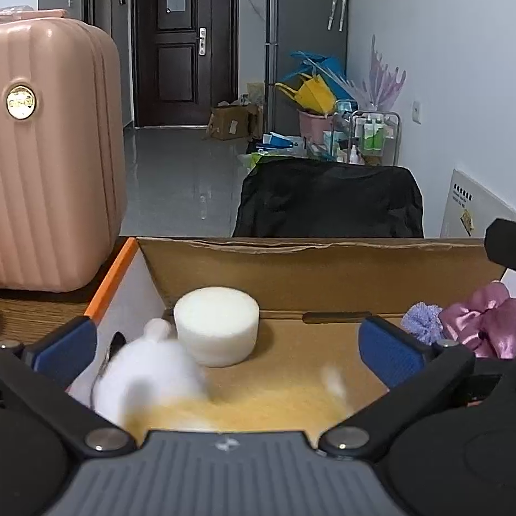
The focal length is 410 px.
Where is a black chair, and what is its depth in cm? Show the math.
Position in the image: (328, 202)
Opposite edges: (239, 196), (422, 196)
Size in the image = 422 - 239 = 183 px
Actual size ~ 49.8 cm
Distance = focal length * actual size / size in the image = 410 * 49.8 / 183 = 111.6 cm
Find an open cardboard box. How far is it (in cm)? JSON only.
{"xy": [320, 256], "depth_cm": 30.5}
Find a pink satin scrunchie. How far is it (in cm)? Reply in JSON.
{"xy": [501, 320], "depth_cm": 17.3}
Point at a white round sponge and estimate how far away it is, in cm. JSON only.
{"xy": [215, 326], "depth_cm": 27.0}
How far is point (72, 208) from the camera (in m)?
0.302
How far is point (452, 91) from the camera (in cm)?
129.0
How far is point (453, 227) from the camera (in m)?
1.276
